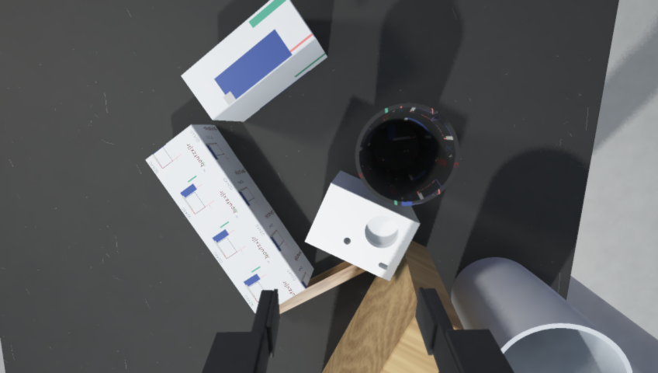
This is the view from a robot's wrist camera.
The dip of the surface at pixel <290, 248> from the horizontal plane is 90°.
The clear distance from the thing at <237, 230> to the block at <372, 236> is 3.7 cm.
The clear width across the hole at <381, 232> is 2.6 cm.
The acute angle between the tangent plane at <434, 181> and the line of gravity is 6°.
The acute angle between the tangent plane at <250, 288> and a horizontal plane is 0°.
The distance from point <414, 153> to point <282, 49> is 15.0 cm.
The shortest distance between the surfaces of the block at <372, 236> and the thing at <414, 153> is 1.2 cm.
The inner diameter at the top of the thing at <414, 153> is 6.2 cm.
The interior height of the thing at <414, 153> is 9.8 cm.
